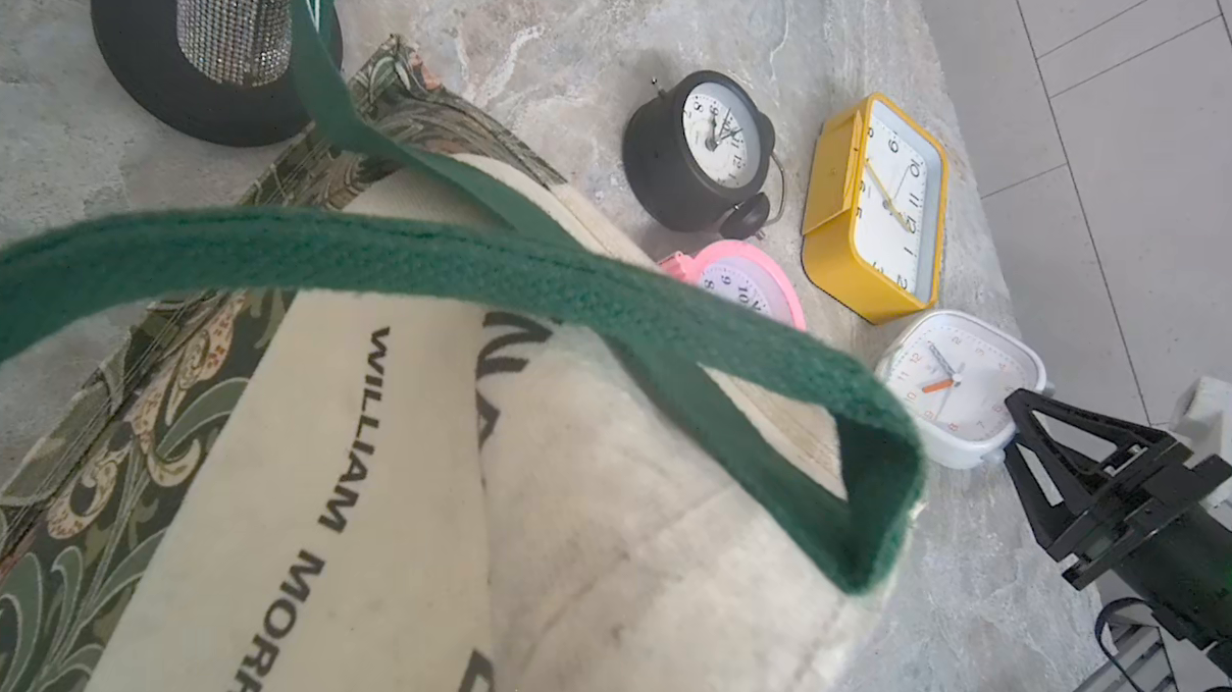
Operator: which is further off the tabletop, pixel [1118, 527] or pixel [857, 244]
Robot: Pixel [1118, 527]
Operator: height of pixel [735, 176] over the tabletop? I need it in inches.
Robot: About 1.3 inches
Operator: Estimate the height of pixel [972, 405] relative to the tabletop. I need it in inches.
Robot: About 2.0 inches
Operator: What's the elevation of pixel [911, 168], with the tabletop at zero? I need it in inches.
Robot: About 1.5 inches
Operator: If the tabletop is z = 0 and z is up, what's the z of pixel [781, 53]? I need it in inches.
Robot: About 0.0 inches
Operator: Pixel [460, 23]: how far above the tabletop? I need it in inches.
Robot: About 0.0 inches
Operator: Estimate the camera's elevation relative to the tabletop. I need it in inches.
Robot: About 13.2 inches
